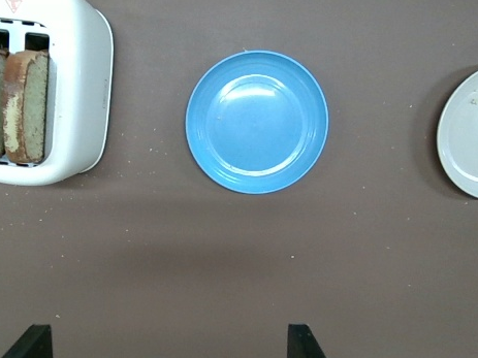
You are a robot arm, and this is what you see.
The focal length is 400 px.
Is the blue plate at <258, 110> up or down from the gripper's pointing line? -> up
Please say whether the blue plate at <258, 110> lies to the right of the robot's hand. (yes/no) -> yes
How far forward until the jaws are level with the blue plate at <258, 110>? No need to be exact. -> 16 in
